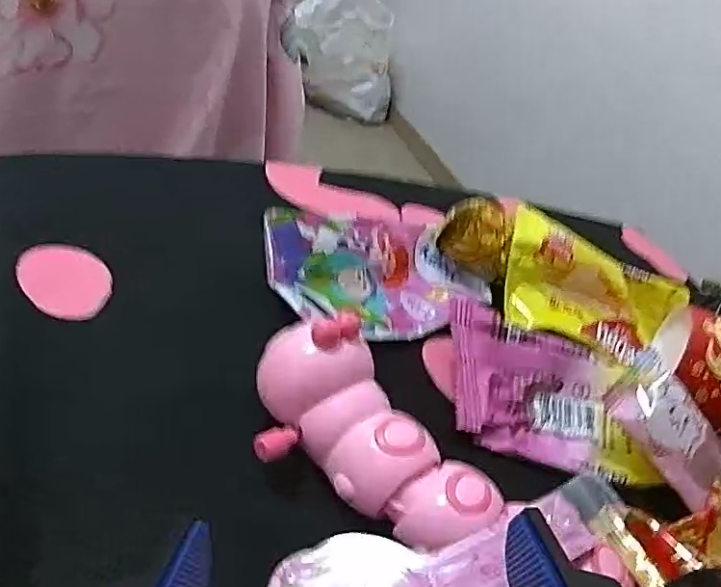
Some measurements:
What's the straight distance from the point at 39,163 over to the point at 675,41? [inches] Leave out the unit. 40.4
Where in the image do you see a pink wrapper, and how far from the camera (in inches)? 535,394, 9.0 in
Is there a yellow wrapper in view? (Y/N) Y.
